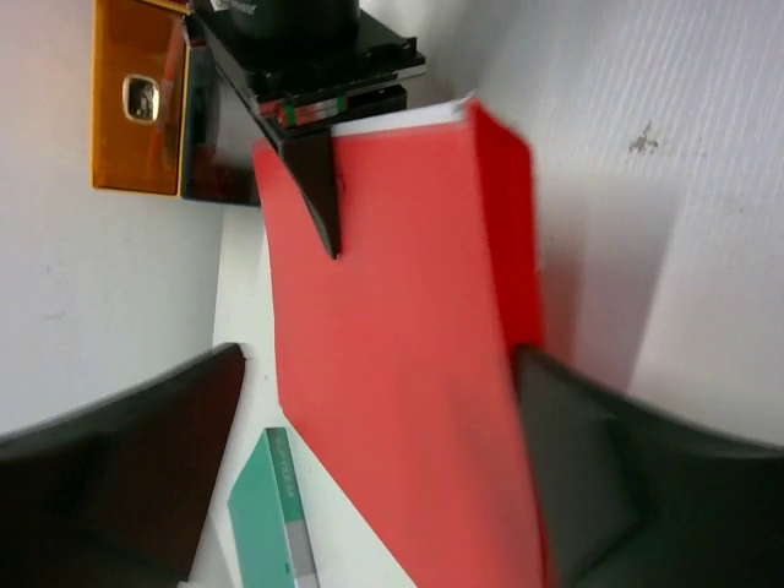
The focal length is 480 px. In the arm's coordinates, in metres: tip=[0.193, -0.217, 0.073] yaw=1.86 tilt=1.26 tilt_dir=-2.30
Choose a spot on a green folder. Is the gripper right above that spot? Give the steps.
Green folder: at (263, 515)
Going straight down, the gripper lands at: (460, 350)
Gap right in the image ≈ -0.307 m
Gap up in the image ≈ -0.161 m
Image right, in the arm's axes = (cos(yaw), sin(yaw)) = (cos(1.86), sin(1.86)) = (-0.285, 0.958)
Image up, in the arm's axes = (-sin(yaw), cos(yaw)) = (-0.958, -0.285)
Move = gap right × image right + gap up × image up = -0.307 × (-0.285, 0.958) + (-0.161) × (-0.958, -0.285) = (0.242, -0.248) m
New position = tip + move = (0.193, -0.217) + (0.242, -0.248) = (0.435, -0.465) m
Distance to move = √(0.242² + (-0.248)²) = 0.347 m
Lined up (within 0.02 m)? 0.347 ≥ 0.02, so no
